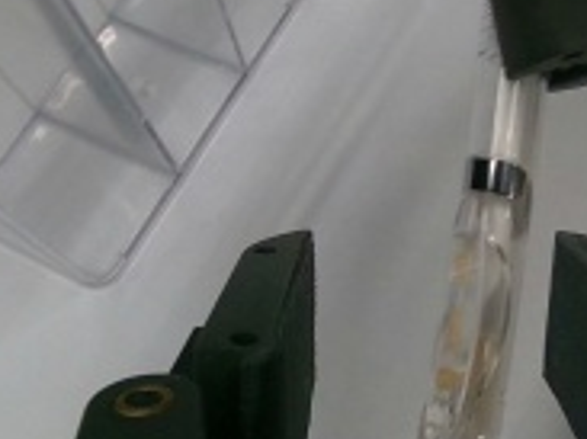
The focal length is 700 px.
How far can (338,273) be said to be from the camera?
203mm

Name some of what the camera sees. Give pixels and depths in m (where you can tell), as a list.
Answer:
- clear box [27, 104]
- pen [476, 344]: 0.110 m

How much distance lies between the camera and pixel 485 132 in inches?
4.19

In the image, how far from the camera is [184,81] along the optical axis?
208mm

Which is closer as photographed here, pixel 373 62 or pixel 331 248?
pixel 331 248

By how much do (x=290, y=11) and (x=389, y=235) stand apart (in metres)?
0.09

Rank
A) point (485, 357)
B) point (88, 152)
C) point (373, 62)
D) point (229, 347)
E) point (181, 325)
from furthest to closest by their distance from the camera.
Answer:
point (373, 62), point (181, 325), point (88, 152), point (485, 357), point (229, 347)

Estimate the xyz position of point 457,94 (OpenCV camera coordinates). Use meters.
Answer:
(0.053, -0.040, 0.221)

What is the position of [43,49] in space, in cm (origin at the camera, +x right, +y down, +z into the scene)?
(-5.1, -3.5, 15.5)

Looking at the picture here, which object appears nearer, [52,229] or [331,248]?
[52,229]

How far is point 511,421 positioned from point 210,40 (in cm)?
13.7

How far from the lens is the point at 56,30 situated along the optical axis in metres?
0.16

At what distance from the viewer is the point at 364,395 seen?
187mm

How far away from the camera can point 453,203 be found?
206 mm

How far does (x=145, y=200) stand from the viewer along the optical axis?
21.8cm

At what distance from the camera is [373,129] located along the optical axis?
22.1 centimetres

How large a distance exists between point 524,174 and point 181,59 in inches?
4.76

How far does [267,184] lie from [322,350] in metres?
0.06
